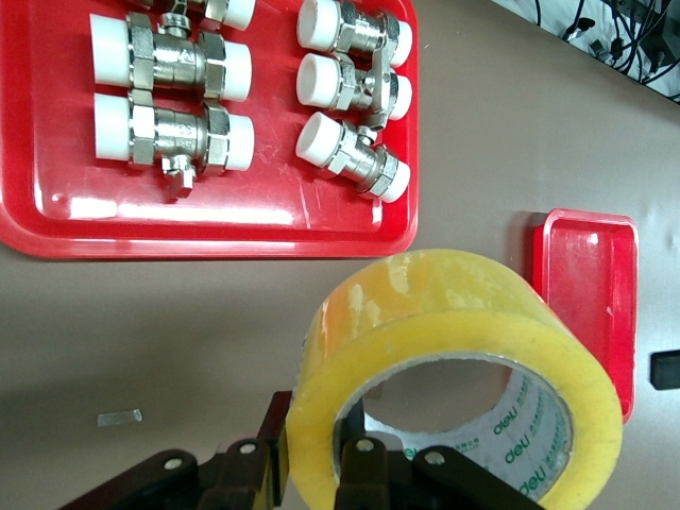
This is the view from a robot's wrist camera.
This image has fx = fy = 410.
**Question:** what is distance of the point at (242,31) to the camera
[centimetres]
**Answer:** 33.7

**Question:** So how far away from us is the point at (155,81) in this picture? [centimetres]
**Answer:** 27.4

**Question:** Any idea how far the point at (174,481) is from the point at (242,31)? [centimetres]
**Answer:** 34.1

